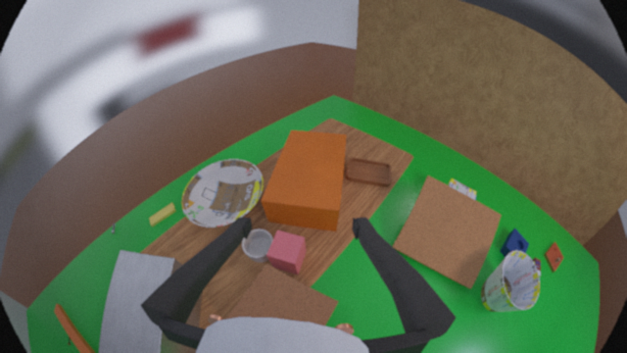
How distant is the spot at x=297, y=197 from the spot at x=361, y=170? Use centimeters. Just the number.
18.2
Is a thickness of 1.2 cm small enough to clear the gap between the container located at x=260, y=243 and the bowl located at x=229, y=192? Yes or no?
yes
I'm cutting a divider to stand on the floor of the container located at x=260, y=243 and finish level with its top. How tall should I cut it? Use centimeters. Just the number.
2.1
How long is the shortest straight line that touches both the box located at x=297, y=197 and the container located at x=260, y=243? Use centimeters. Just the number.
2.8
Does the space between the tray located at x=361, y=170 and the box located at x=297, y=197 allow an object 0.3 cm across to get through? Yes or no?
yes
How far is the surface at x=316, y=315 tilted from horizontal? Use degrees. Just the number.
0
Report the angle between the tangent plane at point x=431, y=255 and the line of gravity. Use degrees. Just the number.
62
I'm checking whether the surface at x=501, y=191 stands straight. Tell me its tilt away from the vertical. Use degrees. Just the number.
90
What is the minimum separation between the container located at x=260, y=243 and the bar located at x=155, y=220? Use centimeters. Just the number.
18.8
